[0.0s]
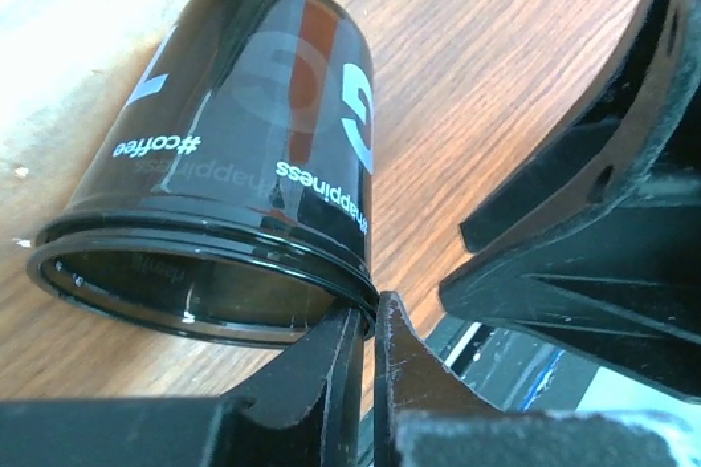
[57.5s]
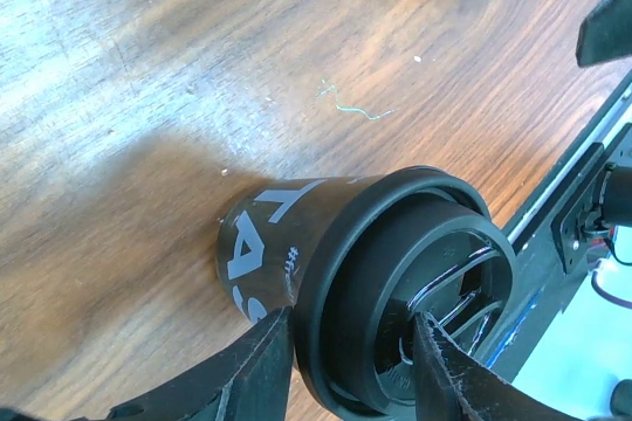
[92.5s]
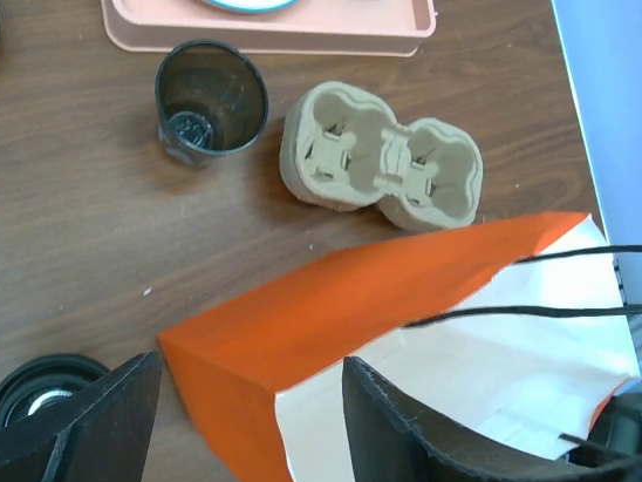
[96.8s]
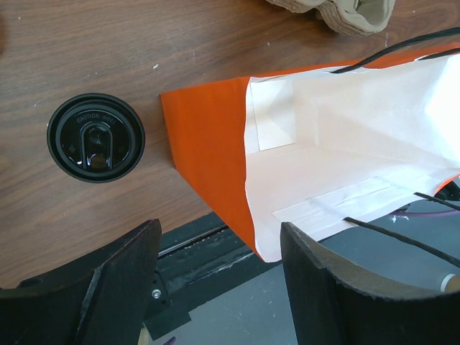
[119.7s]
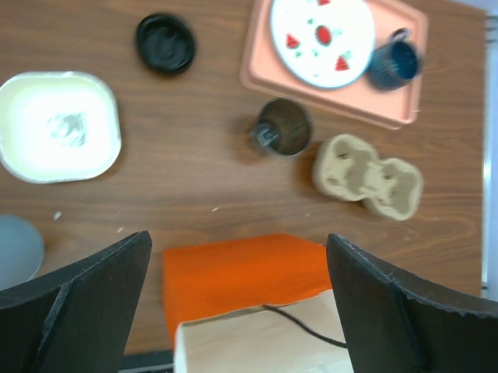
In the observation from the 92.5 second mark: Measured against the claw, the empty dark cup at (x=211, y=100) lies left.
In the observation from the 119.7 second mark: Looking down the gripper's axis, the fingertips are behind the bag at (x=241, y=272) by 0.075m.
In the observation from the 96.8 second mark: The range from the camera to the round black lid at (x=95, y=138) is 0.267m.
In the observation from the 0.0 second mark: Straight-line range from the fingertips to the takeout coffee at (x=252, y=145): 0.057m.
